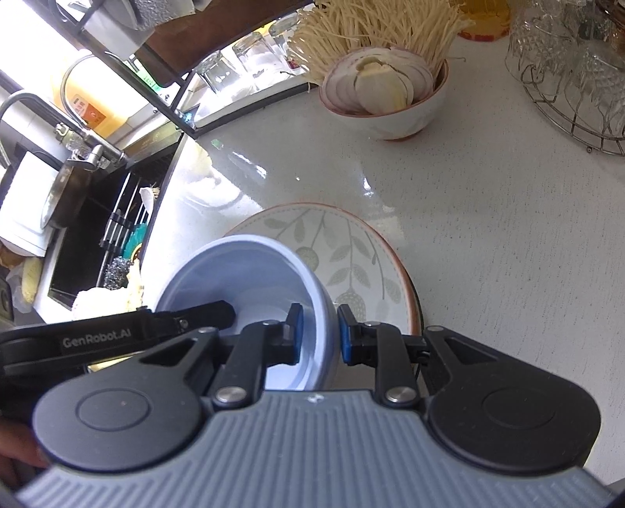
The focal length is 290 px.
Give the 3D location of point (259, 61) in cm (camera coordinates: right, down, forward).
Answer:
(-8.8, -27.2, 37.6)

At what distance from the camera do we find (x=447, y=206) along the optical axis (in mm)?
218

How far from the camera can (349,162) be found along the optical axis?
278mm

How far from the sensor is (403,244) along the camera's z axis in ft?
0.731

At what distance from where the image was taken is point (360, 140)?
28.3 cm

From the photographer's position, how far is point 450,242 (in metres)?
0.206

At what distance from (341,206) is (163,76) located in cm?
41.1

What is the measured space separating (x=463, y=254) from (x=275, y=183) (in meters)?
0.205

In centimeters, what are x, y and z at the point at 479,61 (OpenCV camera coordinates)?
(19.3, -21.3, 25.7)

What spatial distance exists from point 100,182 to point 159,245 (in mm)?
596

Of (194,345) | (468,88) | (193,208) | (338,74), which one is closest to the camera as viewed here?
(194,345)

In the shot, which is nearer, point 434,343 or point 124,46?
point 434,343

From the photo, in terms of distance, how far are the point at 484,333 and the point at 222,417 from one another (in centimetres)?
18.5

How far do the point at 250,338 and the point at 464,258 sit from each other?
0.174 metres

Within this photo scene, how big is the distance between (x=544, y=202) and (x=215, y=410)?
0.251 m

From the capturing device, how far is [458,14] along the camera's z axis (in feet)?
0.568

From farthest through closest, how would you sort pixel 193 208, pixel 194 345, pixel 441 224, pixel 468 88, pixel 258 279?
pixel 193 208, pixel 468 88, pixel 441 224, pixel 258 279, pixel 194 345

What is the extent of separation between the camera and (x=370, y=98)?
193 millimetres

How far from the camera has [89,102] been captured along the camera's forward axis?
521 millimetres

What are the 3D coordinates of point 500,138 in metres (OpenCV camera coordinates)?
(0.169, -0.094, 0.215)

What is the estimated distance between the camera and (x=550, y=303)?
15.3 cm

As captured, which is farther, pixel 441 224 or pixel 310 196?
pixel 310 196

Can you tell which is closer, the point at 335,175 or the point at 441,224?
the point at 441,224
